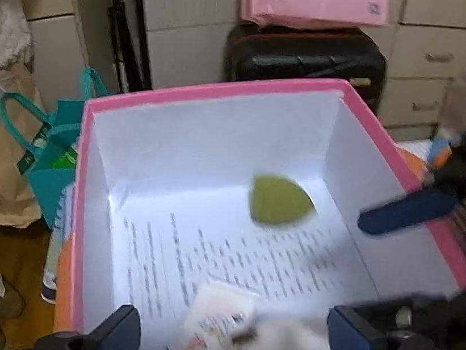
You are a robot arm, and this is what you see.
the green sponge at (x=277, y=200) width, estimated: 5 cm
foreground pick, the green sponge at (x=277, y=200) vs the black suitcase at (x=274, y=51): the green sponge
sensor-to-box at (x=169, y=162) distance: 35 cm
